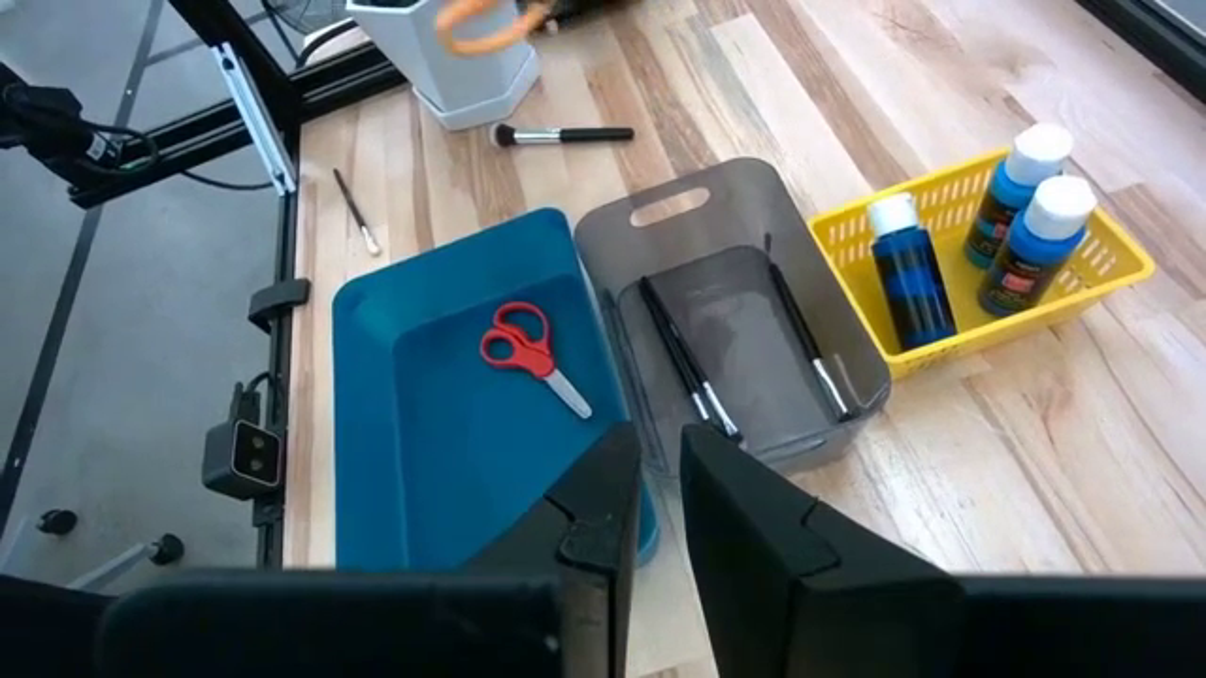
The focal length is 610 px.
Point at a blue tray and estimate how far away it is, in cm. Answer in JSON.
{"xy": [458, 434], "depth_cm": 45.1}
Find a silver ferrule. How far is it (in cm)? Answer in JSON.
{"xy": [524, 134], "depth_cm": 58.0}
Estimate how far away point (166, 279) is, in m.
2.031
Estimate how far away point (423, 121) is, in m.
0.643
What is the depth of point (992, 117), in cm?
47.0
